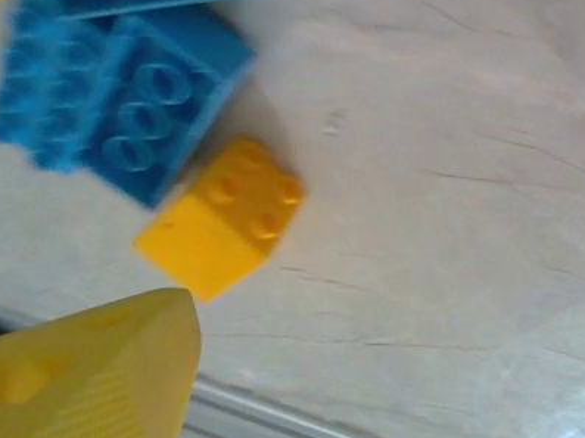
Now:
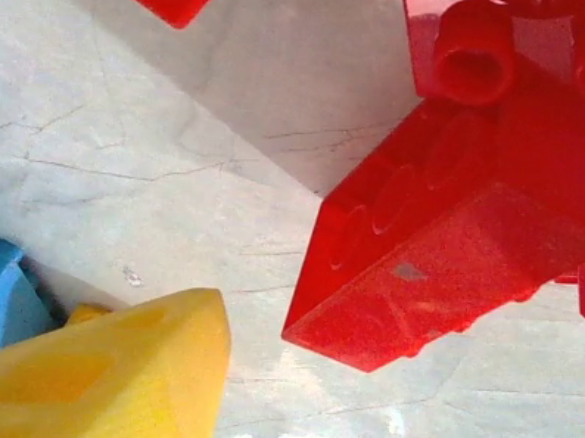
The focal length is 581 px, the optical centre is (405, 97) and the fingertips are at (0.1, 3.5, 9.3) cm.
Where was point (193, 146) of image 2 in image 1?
[544, 15]
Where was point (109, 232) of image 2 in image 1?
[370, 67]
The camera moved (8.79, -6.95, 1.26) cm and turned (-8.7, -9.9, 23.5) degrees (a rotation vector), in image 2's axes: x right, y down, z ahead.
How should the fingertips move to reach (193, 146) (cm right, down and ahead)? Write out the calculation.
Same point in image 1: (544, 15)
Lens distortion: small
Corrected for the turn = (544, 15) rotated by (8.7, 9.9, -23.5) degrees = (593, -158)
Parallax in x = 593 - 193 = 400 px
Pixels from centre = 593 - 405 = 188 px
Depth = (focal length × move right - pixels from centre × move ahead) / parallax = (581 × 8.79 - 188 × 1.26) / 400 = (5106.99 - 236.88) / 400 = 4870.11 / 400 = 12.2 cm
Right of the camera = (x - centre x) × depth / focal length = (193 - 405) × 12.2 / 581 = -4.5 cm
Down from the camera = (y - centre y) × depth / focal length = (146 - 97) × 12.2 / 581 = 1.0 cm
Offset = (right, down, depth) - fingertips = (-4.5, 1.0, 12.2) - (0.1, 3.5, 9.3) = (-4.6, -2.5, 2.9) cm
Between the fingers? no
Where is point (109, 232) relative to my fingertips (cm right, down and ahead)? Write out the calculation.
Same point in image 1: (370, 67)
Lens distortion: small
Corrected for the turn = (370, 67) rotated by (8.7, 9.9, -23.5) degrees = (441, -24)
Parallax in x = 441 - 109 = 332 px
Pixels from centre = 441 - 405 = 36 px
Depth = (focal length × move right - pixels from centre × move ahead) / parallax = (581 × 8.79 - 36 × 1.26) / 332 = (5106.99 - 45.36) / 332 = 5061.63 / 332 = 15.2 cm
Right of the camera = (x - centre x) × depth / focal length = (109 - 405) × 15.2 / 581 = -7.7 cm
Down from the camera = (y - centre y) × depth / focal length = (232 - 97) × 15.2 / 581 = 3.5 cm
Offset = (right, down, depth) - fingertips = (-7.7, 3.5, 15.2) - (0.1, 3.5, 9.3) = (-7.8, 0.0, 5.9) cm
Between the fingers? no
